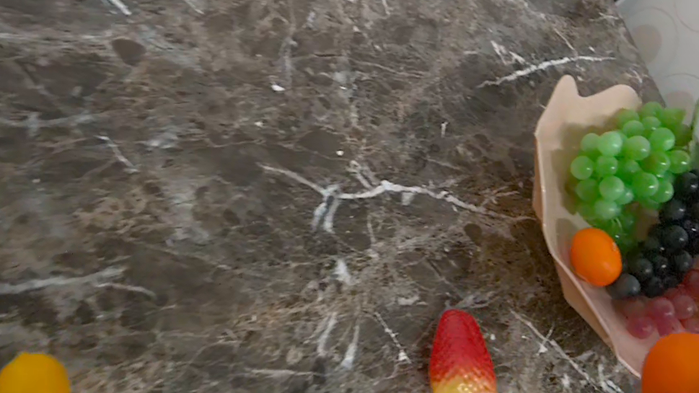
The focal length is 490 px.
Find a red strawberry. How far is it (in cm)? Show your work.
Pixel: (459, 363)
Opposite edges: (429, 371), (490, 359)
Span in pixels = sqrt((490 - 429)^2 + (371 - 359)^2) = 62 px
True span ≈ 3.6 cm
Distance from the camera = focal length * true span / span in pixels = 490 * 3.6 / 62 = 28.5 cm
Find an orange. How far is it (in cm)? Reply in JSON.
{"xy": [594, 254], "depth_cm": 38.2}
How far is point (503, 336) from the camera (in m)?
0.335
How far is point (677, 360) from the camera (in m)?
0.178
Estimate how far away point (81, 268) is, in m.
0.221
